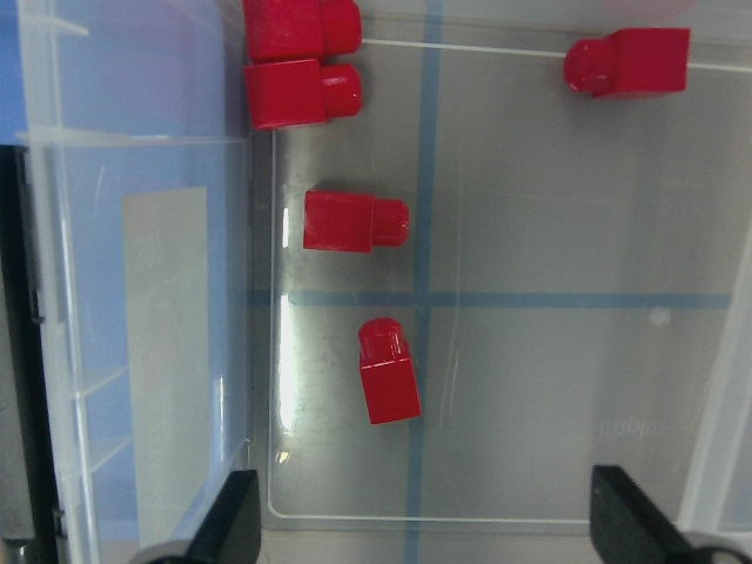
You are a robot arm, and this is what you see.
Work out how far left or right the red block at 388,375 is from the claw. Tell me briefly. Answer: Approximately 8 mm to the left.
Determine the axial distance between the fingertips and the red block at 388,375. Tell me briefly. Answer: Approx. 151 mm.
